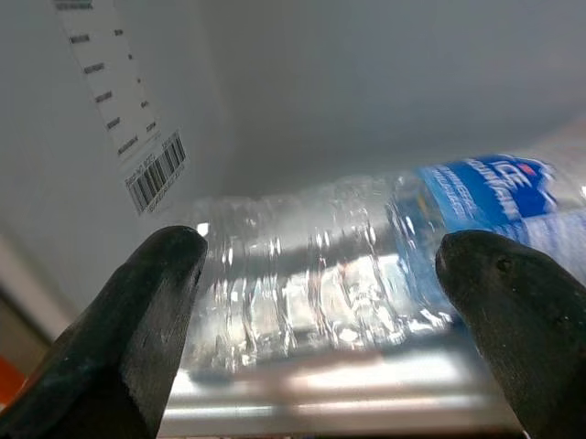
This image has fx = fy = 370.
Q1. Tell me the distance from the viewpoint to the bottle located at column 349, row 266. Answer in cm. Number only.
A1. 14.0

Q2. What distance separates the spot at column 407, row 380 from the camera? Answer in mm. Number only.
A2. 131

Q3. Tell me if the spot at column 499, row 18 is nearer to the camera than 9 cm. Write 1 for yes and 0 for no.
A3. 0

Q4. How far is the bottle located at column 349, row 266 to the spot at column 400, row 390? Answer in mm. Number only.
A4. 47

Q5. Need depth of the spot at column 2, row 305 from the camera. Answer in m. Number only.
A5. 0.109

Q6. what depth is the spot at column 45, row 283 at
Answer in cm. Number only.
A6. 11.3

